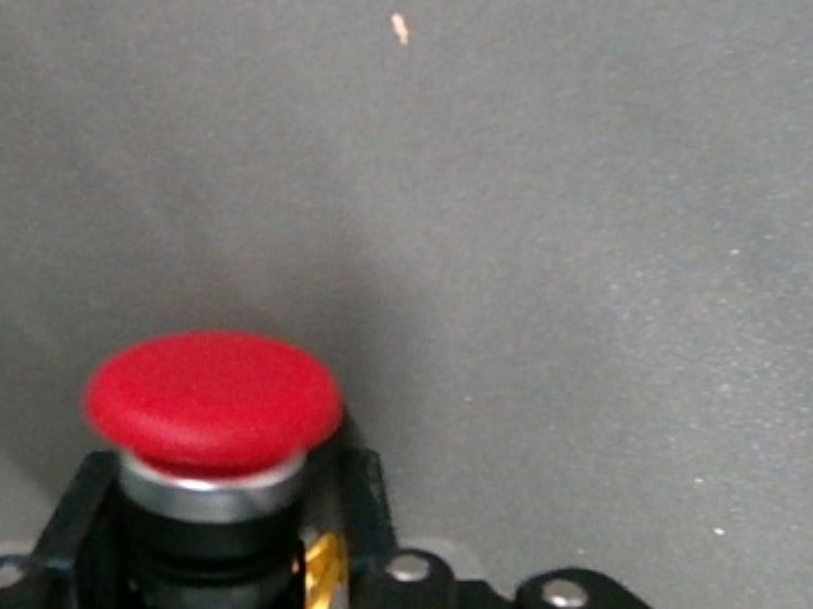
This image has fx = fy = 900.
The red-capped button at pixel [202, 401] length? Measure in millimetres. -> 39 millimetres.
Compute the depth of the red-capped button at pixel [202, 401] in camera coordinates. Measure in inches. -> 5.2 inches.
